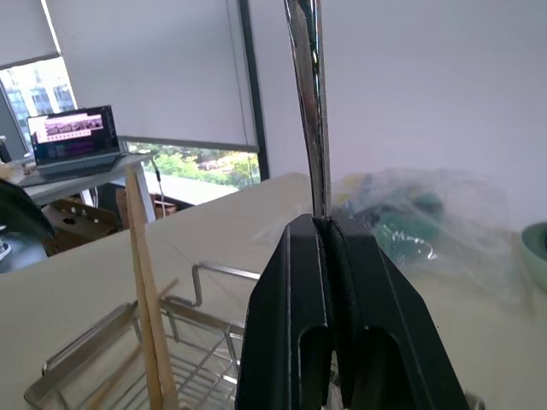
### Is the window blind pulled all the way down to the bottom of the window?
No, there is a gap below the blind where greenery shows through.

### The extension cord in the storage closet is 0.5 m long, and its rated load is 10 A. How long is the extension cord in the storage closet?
0.5 m

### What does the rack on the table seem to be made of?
The rack seems to be made of metal wire.

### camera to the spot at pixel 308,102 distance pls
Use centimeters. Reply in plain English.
The camera is 7.8 centimetres from the spot at pixel 308,102.

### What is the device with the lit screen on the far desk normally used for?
Computer work and browsing

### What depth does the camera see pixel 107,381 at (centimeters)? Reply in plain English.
32.1 centimetres or so.

